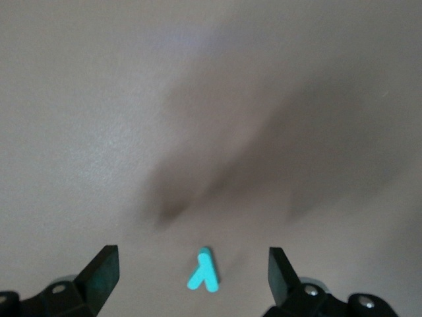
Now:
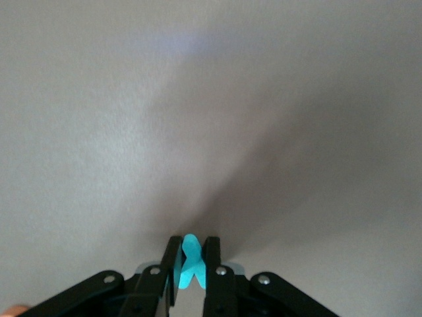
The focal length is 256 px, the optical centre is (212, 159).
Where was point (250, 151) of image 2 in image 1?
[215, 180]
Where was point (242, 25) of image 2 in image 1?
[208, 80]
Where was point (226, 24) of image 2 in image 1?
[195, 78]
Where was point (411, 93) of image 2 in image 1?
[344, 136]
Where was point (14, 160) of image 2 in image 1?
[20, 184]
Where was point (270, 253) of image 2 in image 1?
[232, 260]
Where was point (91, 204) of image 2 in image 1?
[85, 220]
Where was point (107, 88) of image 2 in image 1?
[98, 127]
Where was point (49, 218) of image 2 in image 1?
[50, 231]
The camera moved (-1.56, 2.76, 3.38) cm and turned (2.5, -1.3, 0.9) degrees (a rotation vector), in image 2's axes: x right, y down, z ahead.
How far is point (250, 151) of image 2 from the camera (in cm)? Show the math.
Same point in image 1: (215, 180)
Lens distortion: small
With the camera's turn undone = (215, 180) rotated by (-2.5, 1.3, -0.9) degrees = (221, 191)
Shift in y = 191 − 151 = 40 px
Pixels from centre = 191 − 159 = 32 px
Depth = (focal length × move down − pixels from centre × move ahead) / shift = (256 × 2.76 − 32 × 3.38) / 40 = (706.56 − 108.16) / 40 = 598.4 / 40 = 15.0 cm
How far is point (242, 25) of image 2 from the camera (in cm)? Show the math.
Same point in image 1: (208, 80)
Lens distortion: small
With the camera's turn undone = (208, 80) rotated by (-2.5, 1.3, -0.9) degrees = (213, 92)
Shift in y = 92 − 25 = 67 px
Pixels from centre = 92 − 159 = -67 px
Depth = (focal length × move down − pixels from centre × move ahead) / shift = (256 × 2.76 − (-67) × 3.38) / 67 = (706.56 − (-226.46)) / 67 = 933.02 / 67 = 13.9 cm
